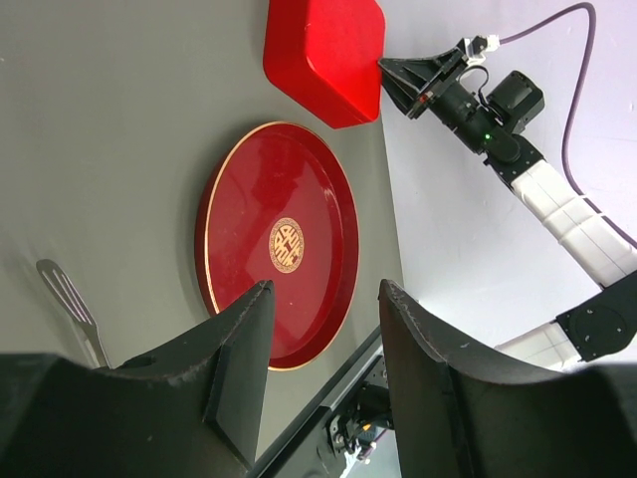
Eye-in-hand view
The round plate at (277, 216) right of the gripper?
no

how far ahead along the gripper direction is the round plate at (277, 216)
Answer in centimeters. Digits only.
25.3

